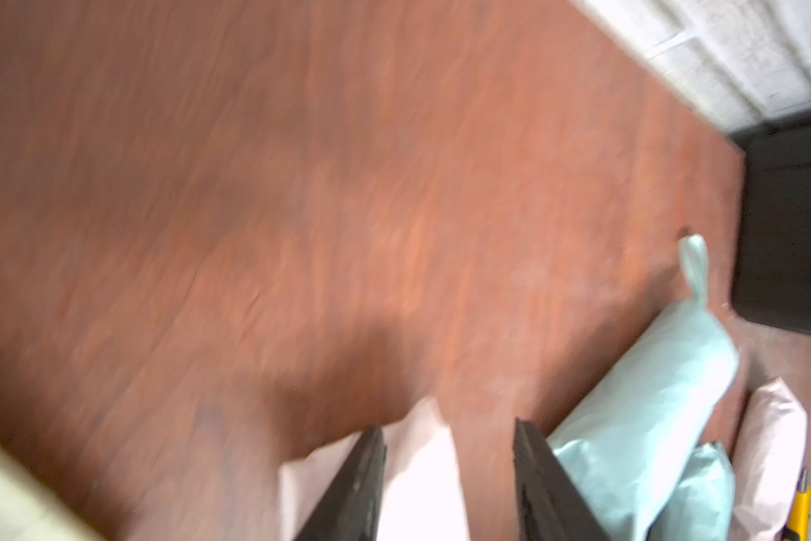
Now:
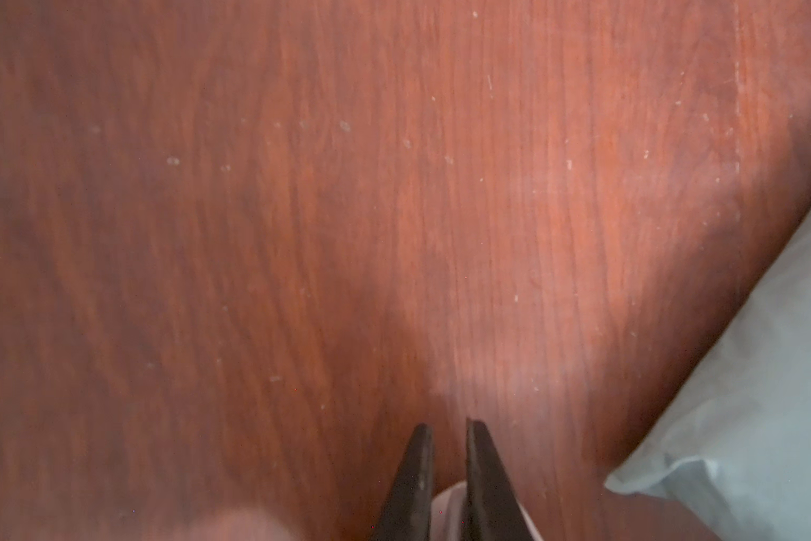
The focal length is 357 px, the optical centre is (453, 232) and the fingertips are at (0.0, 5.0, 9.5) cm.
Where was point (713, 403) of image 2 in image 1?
[589, 416]
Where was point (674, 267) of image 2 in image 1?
[580, 340]
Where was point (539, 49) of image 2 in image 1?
[539, 209]
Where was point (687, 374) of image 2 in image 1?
[579, 400]
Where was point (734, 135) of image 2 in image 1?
[620, 275]
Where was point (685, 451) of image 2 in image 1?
[574, 437]
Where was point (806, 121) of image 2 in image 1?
[655, 276]
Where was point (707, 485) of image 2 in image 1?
[581, 455]
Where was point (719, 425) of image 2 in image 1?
[590, 426]
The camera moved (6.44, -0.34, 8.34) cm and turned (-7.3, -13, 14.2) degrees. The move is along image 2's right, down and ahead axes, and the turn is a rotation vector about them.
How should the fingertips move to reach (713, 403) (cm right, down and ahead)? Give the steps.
Same point in image 1: (589, 416)
Lens distortion: small, but non-square pixels can throw off triangulation
Depth ≈ 11.4 cm
Right of the camera ≈ 8.4 cm
Down from the camera ≈ 5.1 cm
From the fingertips = (right, down, depth) − fingertips = (8.4, 5.1, 11.4) − (0.0, 5.0, 9.5) = (8.4, 0.1, 1.9) cm
Is that point where the fingertips would close? no
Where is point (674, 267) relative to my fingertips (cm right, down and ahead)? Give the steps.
Same point in image 1: (580, 340)
Lens distortion: small, but non-square pixels can throw off triangulation
Depth ≈ 13.7 cm
Right of the camera = (x − centre x) × depth ÷ focal length = (674 − 453) × 13.7 ÷ 357 = 8.5 cm
Down from the camera = (y − centre y) × depth ÷ focal length = (267 − 232) × 13.7 ÷ 357 = 1.3 cm
From the fingertips = (right, down, depth) − fingertips = (8.5, 1.3, 13.7) − (0.0, 5.0, 9.5) = (8.5, -3.7, 4.2) cm
Is that point where the fingertips would close? no
